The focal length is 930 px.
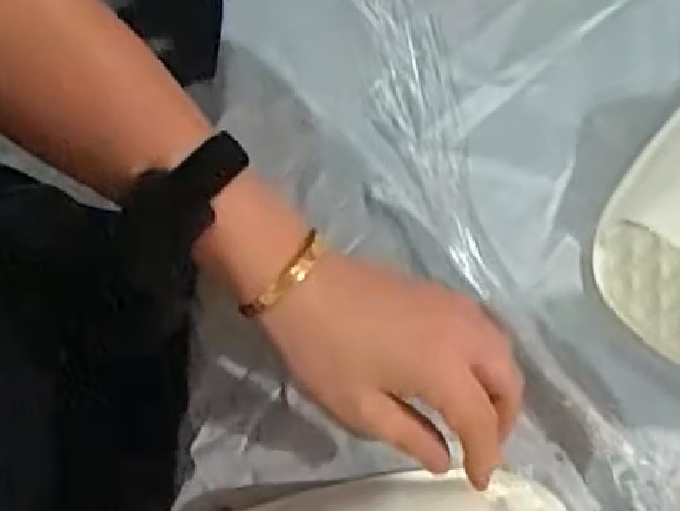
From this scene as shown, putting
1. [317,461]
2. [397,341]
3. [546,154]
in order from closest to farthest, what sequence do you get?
[397,341] < [317,461] < [546,154]

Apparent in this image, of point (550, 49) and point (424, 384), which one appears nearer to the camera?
point (424, 384)

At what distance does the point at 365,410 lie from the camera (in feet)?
1.364

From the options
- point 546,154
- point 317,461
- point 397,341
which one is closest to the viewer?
point 397,341

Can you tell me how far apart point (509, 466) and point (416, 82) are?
22.2 centimetres

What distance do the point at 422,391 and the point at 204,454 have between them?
14.4 cm

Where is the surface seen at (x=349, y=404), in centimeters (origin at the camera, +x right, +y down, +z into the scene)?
(0.4, 6.6, 41.6)

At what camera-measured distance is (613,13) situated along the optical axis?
575mm

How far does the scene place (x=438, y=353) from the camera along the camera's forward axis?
41.5cm

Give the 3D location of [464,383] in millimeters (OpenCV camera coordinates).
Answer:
(54, 57, 420)

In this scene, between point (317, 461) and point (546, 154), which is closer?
point (317, 461)

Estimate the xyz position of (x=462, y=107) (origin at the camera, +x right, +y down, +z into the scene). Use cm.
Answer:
(7.0, -8.6, 55.2)

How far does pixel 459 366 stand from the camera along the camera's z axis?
1.376 ft

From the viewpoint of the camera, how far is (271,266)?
418 mm

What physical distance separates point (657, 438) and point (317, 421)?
18.6 centimetres

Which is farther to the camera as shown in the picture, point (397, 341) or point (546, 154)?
point (546, 154)

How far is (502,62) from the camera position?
55.9 centimetres

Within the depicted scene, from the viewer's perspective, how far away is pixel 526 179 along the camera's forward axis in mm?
544

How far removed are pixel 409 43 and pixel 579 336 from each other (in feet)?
0.636

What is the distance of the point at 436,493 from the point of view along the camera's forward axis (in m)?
0.484

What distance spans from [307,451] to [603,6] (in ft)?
1.043

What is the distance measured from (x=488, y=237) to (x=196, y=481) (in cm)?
21.2

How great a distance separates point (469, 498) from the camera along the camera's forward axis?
48.6 cm
